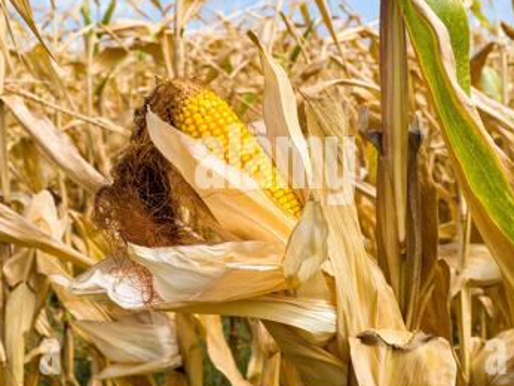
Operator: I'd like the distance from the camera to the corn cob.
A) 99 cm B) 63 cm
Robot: A
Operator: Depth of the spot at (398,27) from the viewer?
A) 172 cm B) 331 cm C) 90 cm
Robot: C
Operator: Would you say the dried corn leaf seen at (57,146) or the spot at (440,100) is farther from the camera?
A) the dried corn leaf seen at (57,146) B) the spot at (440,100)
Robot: A
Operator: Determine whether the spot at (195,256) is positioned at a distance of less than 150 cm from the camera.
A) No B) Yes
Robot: B
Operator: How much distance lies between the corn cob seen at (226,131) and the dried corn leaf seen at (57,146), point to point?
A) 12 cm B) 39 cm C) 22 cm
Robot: B
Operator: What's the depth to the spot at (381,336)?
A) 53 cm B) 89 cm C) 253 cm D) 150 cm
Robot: B
